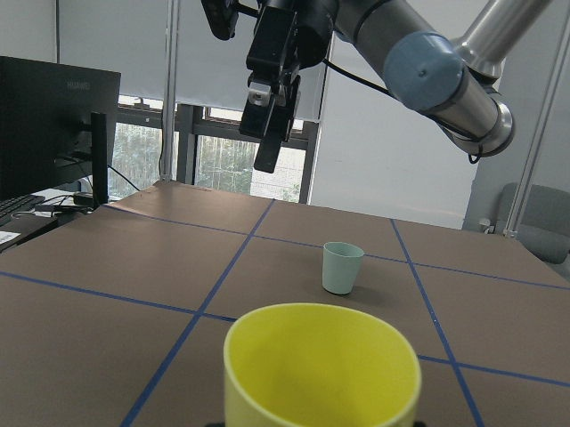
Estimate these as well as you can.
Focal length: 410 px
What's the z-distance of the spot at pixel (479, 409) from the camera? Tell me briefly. Around 53.3 centimeters.
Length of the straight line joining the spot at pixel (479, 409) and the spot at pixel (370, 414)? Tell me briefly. Close to 46.5 centimeters.
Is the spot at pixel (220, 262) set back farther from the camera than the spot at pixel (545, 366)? Yes
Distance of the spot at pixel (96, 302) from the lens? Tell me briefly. Somewhere near 64.5 centimeters.
